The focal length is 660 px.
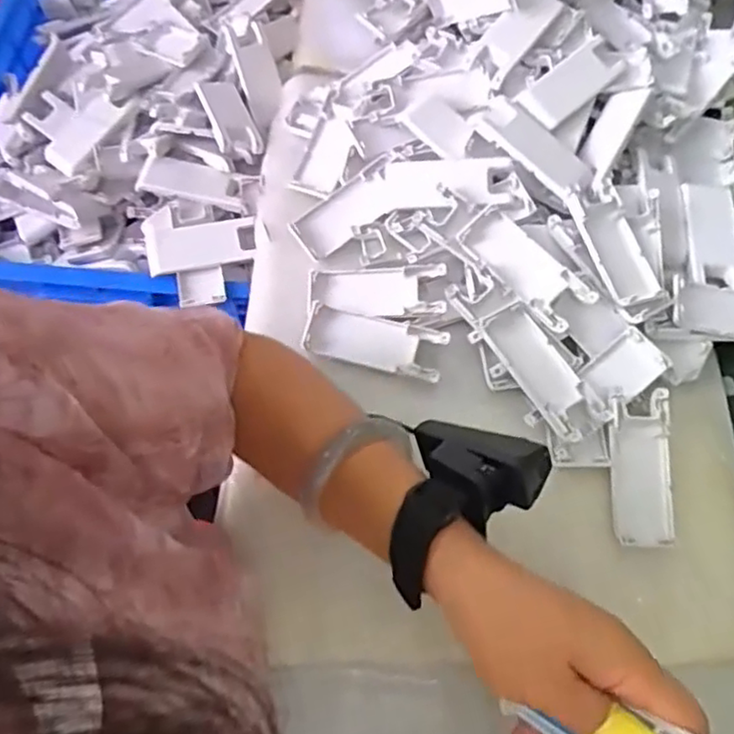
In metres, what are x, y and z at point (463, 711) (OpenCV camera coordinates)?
(0.057, 0.203, 0.388)

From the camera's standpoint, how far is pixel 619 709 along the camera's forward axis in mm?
278

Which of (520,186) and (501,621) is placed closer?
(501,621)

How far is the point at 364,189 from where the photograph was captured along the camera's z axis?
53.2cm

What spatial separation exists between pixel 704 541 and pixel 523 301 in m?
0.198

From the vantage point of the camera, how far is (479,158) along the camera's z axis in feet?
1.691

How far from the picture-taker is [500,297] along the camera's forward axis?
474 millimetres

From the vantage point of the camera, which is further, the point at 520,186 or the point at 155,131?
the point at 155,131

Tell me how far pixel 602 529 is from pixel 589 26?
422mm

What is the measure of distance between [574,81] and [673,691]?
17.88 inches

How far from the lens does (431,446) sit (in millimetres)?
349

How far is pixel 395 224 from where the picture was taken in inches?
20.38

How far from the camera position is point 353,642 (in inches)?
16.27

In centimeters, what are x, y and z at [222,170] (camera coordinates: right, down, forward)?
(-13.2, -17.9, 60.3)

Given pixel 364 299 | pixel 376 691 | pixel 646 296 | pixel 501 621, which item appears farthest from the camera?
pixel 364 299

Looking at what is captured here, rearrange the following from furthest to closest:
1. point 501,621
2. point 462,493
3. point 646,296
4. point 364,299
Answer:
point 364,299, point 646,296, point 462,493, point 501,621

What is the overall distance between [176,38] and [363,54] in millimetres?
210

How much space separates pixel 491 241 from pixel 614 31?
9.97 inches

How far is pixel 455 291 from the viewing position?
0.469 meters

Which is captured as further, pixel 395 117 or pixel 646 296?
pixel 395 117

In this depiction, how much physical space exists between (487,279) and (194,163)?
302 millimetres

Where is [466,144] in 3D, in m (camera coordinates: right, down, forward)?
(0.079, -0.178, 0.525)

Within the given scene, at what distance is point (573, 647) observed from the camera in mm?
278
